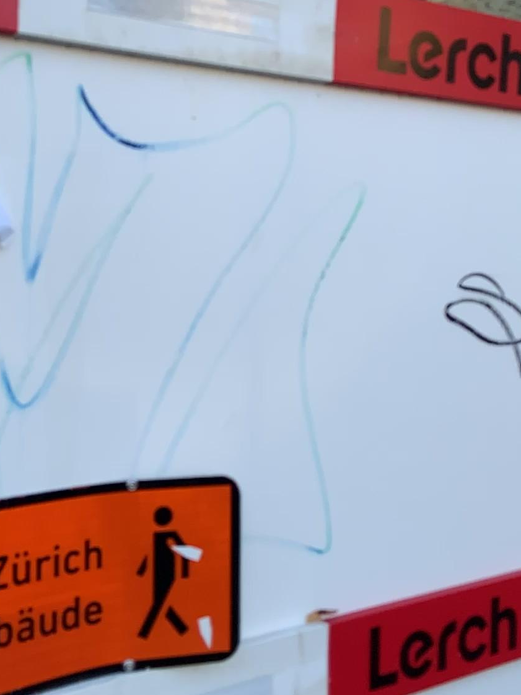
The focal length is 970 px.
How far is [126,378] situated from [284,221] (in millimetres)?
338

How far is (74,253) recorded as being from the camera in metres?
1.24

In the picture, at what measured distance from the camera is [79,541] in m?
1.25

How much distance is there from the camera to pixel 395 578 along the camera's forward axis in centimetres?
163

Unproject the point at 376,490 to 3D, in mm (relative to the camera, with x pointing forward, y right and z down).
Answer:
(1594, 184, 225)

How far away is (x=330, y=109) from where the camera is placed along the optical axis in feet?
4.79

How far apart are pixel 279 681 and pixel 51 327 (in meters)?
0.63

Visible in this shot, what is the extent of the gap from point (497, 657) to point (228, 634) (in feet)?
1.98

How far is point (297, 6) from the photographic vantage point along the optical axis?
138 centimetres

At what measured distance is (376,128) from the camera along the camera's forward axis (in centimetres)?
152

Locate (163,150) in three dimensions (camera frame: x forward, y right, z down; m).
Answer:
(1.29, -0.13, -0.27)

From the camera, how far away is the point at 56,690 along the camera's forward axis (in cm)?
126

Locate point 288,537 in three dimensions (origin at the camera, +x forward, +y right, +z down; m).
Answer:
(1.48, 0.04, 0.28)

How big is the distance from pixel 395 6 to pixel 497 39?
9.0 inches

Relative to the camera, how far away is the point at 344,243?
1.50 m

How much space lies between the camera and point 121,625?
130 centimetres

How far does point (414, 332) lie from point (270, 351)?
0.31m
